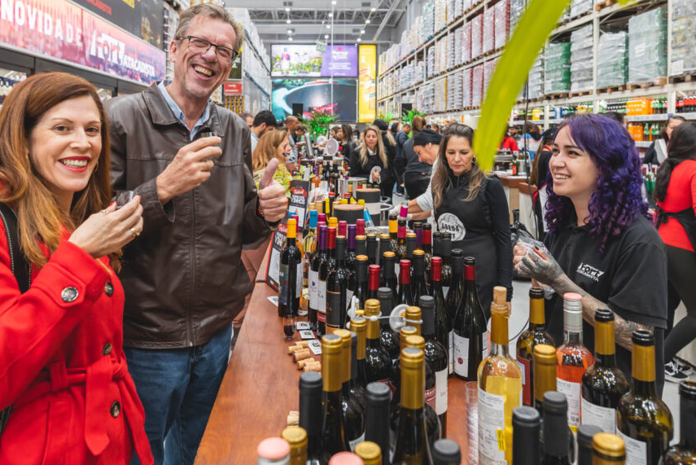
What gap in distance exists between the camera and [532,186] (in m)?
5.19

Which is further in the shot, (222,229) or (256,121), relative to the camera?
(256,121)

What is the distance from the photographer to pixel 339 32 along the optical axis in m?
26.3

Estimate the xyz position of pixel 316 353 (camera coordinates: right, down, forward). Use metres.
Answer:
(-0.11, 0.40, 1.78)

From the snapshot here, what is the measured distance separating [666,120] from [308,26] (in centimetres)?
2248

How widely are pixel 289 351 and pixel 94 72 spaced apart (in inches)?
128

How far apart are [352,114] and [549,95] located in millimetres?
16336

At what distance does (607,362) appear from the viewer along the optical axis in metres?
1.07

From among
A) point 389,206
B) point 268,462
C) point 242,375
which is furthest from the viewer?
point 389,206

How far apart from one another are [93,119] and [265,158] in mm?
3591

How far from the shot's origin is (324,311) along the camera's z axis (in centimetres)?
201

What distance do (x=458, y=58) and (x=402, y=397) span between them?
375 inches

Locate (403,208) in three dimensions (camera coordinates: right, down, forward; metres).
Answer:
(0.28, -0.12, 2.66)

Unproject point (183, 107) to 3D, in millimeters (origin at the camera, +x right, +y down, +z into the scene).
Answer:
(-627, -477, 2041)

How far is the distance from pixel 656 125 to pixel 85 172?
503cm

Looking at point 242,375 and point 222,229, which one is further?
point 222,229

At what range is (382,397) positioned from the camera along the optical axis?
0.74 m

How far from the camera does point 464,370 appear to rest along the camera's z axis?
157 cm

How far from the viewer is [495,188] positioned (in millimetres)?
3109

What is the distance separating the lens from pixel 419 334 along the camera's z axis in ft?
3.47

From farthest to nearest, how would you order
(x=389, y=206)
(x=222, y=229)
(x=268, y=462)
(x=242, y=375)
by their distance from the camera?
(x=389, y=206) > (x=222, y=229) > (x=242, y=375) > (x=268, y=462)

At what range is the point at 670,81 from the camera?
13.9 feet

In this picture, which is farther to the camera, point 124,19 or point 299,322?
point 124,19
